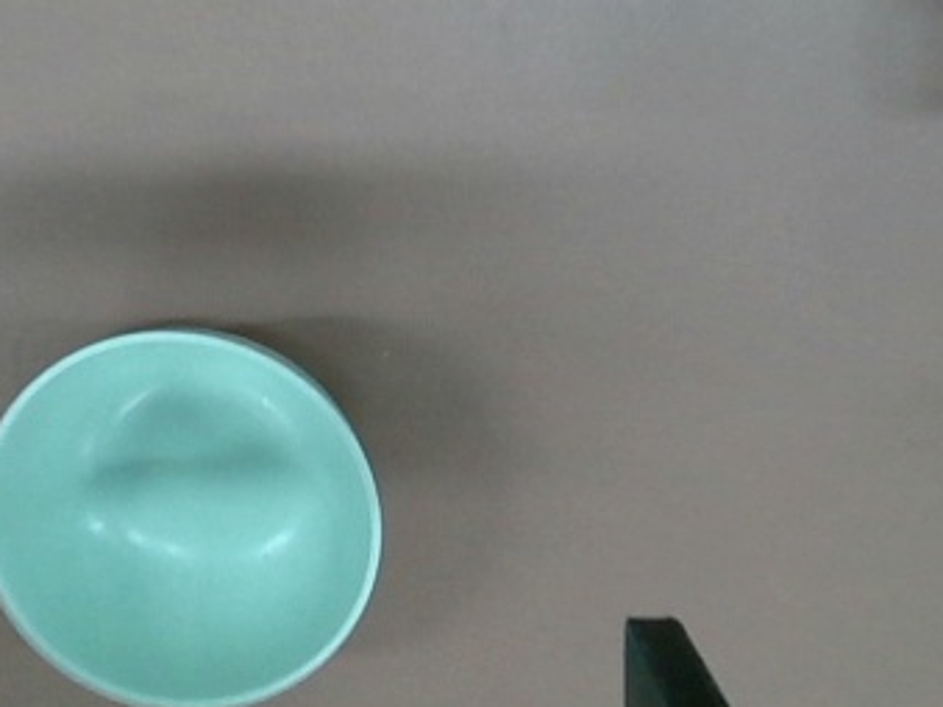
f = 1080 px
Q: gripper pushed 0.1 m where it points... still short of the green bowl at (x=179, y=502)? (Y/N)
A: Y
Q: State whether the green bowl appears left or right of the gripper.
A: left
